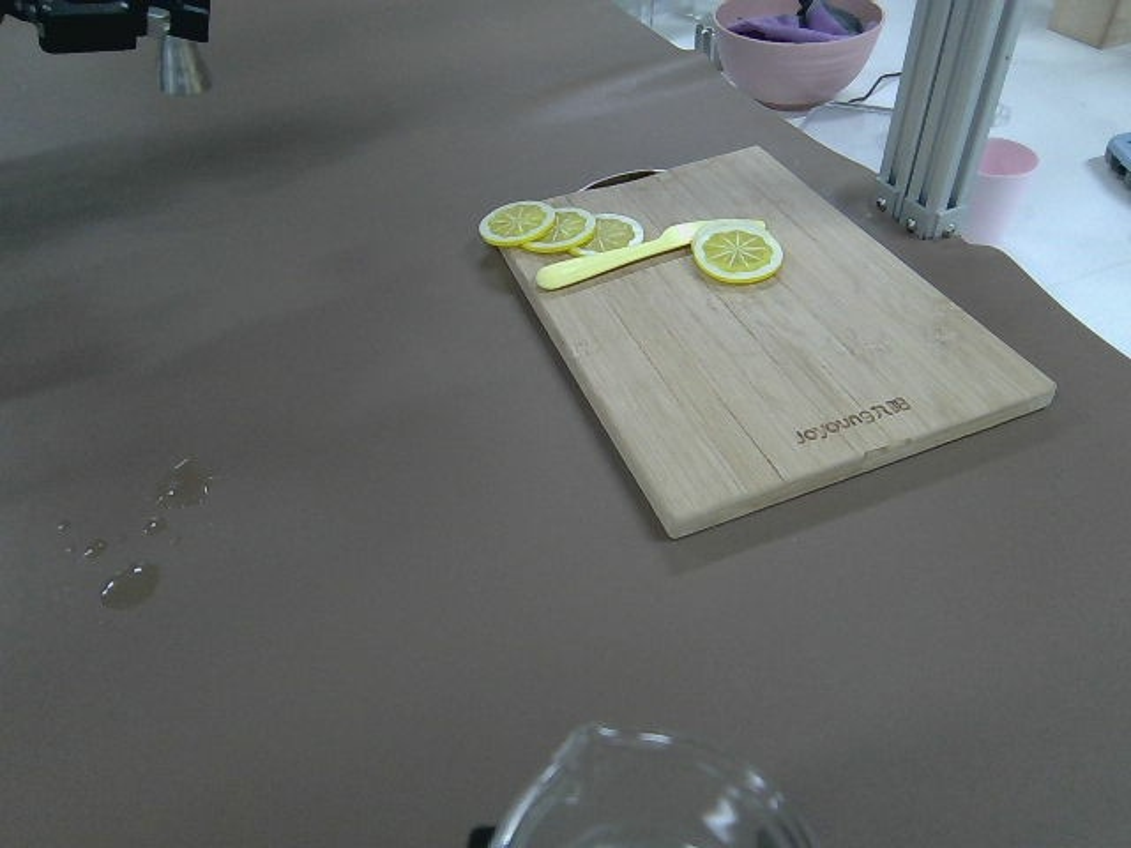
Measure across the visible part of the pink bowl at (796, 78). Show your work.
Real size ≈ 16.6 cm
Edges: (720, 55), (868, 55)
Apparent size = 868 − 720 = 148 px
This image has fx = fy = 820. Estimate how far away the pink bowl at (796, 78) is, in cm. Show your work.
Depth = focal length × real size ÷ apparent size = 820 × 16.6 ÷ 148 = 92.0 cm
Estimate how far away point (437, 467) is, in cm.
46.6
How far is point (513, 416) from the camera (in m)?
0.492
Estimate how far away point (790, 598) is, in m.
0.389
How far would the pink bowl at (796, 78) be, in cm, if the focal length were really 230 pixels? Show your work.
Depth = focal length × real size ÷ apparent size = 230 × 16.6 ÷ 148 = 25.8 cm
